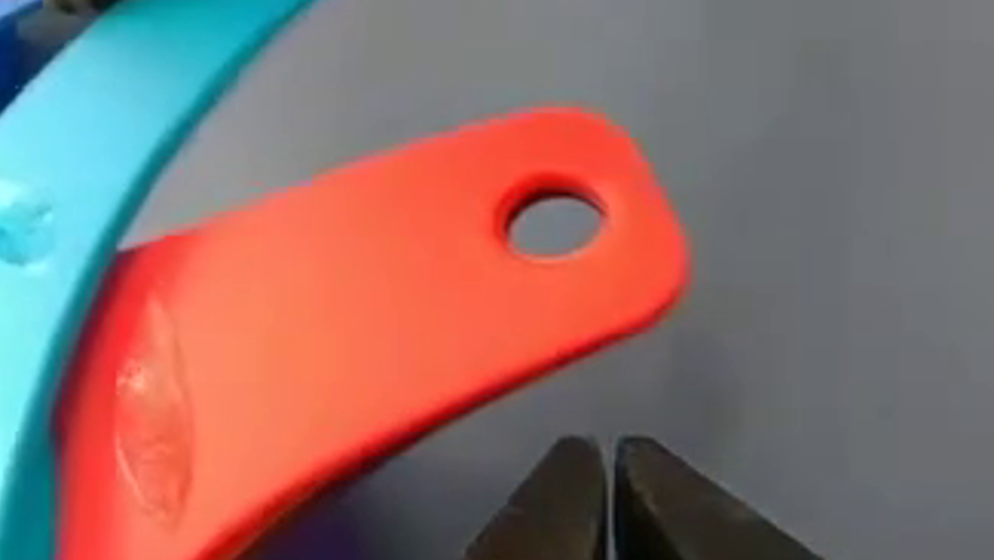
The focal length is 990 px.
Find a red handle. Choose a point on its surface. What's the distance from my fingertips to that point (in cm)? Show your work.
Where the fingertips would meet: pixel (607, 479), depth: about 11.0 cm
Red handle: pixel (319, 322), depth: about 9.3 cm
Ahead = object depth - fingertip depth = 9.3 - 11.0 = -1.7 cm
Right of the fingertips: about -2.8 cm
Down from the fingertips: about -1.8 cm
Distance = sqrt(ahead^2 + right^2 + down^2) = sqrt((-1.7)^2 + (-2.8)^2 + (-1.8)^2) = 3.7 cm
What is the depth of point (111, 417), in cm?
9.4
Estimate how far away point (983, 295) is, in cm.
12.0
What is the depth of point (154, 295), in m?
0.098
